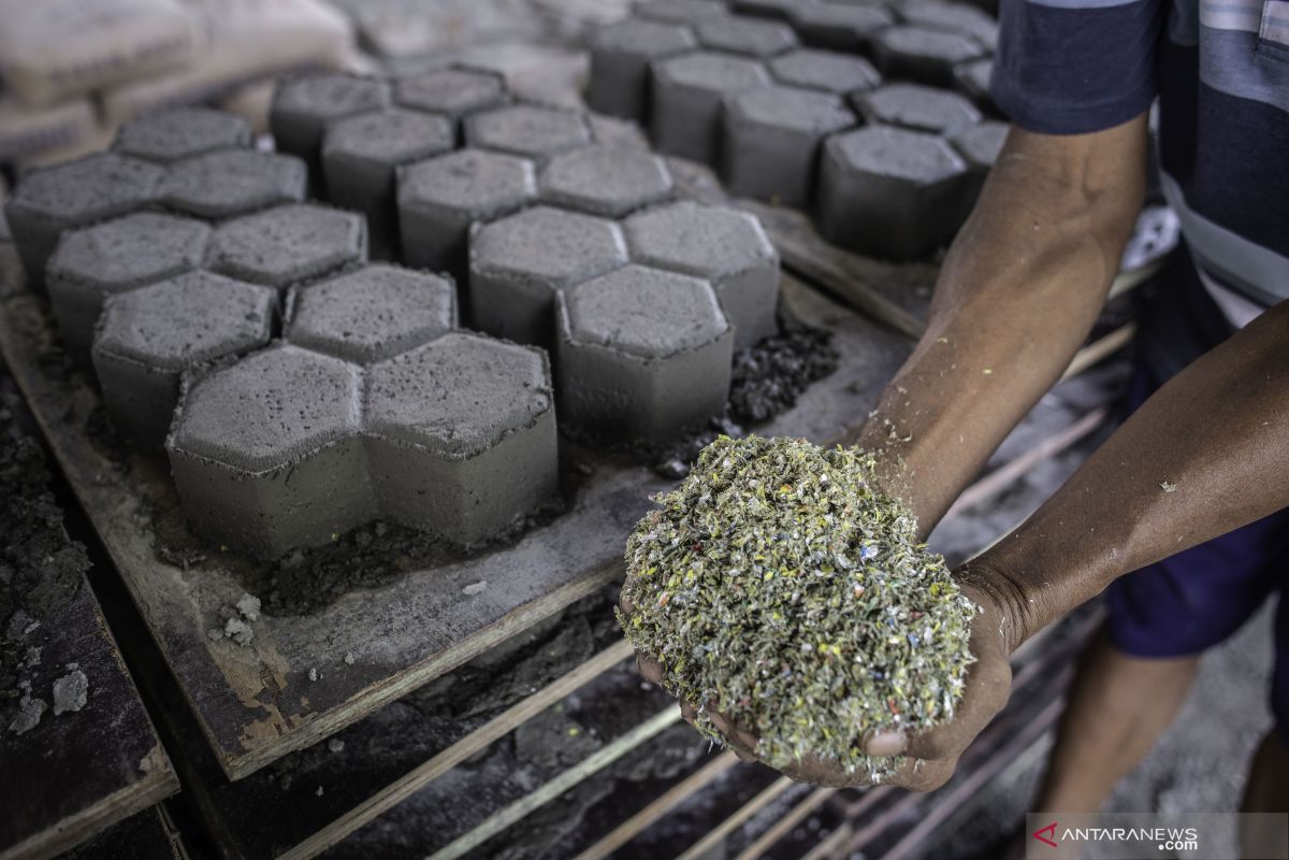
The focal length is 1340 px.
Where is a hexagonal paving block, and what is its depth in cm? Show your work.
Pixel: (272, 453)
Endpoints: (226, 543), (321, 355)
Size in pixels = √((321 - 226)² + (543 - 355)²) = 211 px
Real size ≈ 20.0 cm
Distance = focal length × real size / size in pixels = 1340 × 20.0 / 211 = 127.0 cm
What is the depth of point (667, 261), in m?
1.484
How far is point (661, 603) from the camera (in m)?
1.126
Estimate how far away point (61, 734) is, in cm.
112.0
